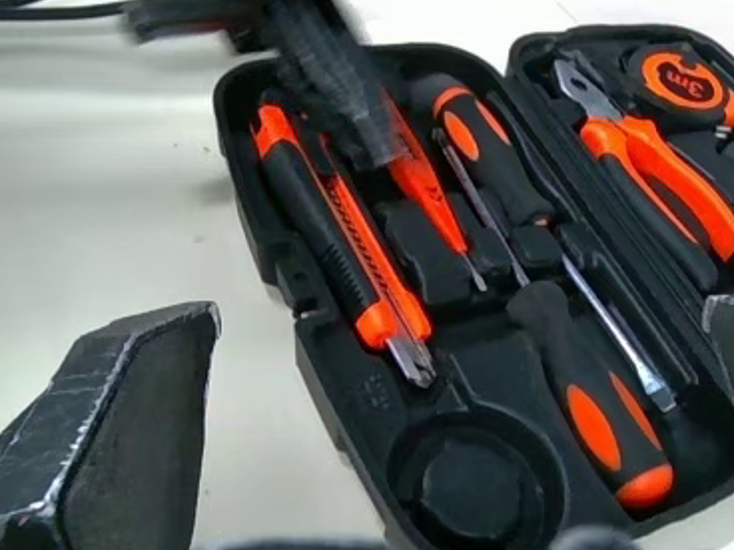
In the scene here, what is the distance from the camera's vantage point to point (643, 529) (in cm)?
24.1

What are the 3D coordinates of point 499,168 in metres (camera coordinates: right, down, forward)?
(0.058, -0.046, 0.343)

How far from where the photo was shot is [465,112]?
0.362 m

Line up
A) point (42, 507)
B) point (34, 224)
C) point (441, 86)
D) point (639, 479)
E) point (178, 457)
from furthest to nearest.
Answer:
1. point (441, 86)
2. point (34, 224)
3. point (639, 479)
4. point (178, 457)
5. point (42, 507)

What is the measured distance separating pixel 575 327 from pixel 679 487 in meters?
0.068

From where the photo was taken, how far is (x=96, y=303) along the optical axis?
0.289 m

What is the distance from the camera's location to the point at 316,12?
1.011 feet

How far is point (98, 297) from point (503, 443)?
15.4 centimetres

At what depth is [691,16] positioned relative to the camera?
50.4 centimetres

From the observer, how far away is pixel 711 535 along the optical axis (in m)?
0.264

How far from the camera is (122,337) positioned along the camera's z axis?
7.8 centimetres

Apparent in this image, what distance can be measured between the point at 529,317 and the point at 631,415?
5.2 centimetres

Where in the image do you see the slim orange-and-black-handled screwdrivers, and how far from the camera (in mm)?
(569, 351), 286 mm

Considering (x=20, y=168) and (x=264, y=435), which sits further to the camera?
(x=20, y=168)

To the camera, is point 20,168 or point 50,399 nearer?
point 50,399

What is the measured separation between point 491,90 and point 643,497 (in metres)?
0.211

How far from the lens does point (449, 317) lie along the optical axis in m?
0.295

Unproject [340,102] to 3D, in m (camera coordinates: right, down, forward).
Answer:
(-0.010, -0.066, 0.307)
